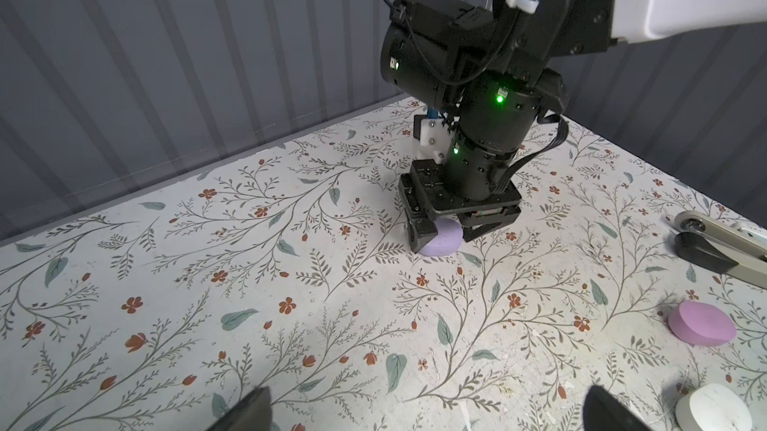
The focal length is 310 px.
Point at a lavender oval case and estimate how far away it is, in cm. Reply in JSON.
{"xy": [700, 323], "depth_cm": 33.5}
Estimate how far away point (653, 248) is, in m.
0.431
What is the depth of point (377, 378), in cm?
28.8
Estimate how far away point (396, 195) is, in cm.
43.9
